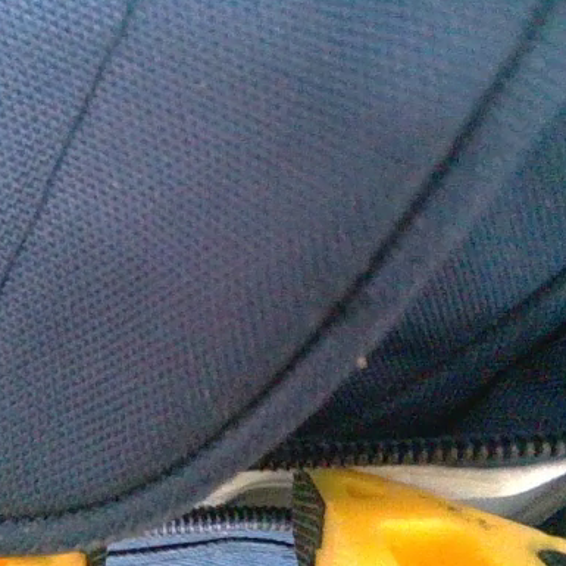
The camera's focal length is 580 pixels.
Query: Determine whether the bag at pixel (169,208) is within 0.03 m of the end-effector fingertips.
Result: nope
